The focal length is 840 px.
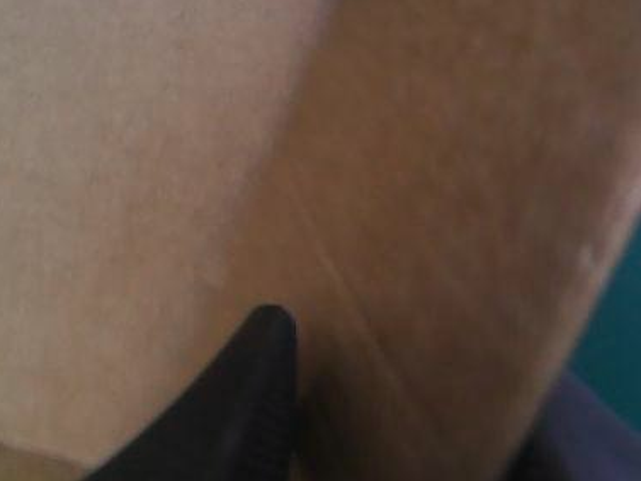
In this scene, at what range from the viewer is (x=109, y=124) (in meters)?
0.180

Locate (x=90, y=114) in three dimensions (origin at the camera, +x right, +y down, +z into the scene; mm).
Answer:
(-48, -27, 179)

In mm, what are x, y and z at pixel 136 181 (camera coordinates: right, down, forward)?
(-40, -13, 184)

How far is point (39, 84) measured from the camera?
0.578 ft

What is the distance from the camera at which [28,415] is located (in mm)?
199

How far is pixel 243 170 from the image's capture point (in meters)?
0.184

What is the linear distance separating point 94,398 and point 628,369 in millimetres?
140

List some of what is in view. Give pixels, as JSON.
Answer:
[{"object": "box", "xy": [507, 118]}]

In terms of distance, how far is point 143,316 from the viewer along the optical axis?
0.193m

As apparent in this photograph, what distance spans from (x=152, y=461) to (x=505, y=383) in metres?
0.038

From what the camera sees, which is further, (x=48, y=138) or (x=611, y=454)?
(x=48, y=138)

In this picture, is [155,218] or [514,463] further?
[155,218]

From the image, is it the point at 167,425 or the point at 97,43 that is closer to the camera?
the point at 167,425

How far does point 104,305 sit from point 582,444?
5.15 inches

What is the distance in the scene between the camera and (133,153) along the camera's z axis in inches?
7.16

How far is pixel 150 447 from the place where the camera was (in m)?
0.086

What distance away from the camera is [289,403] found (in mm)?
115

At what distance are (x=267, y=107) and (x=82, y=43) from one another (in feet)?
0.132
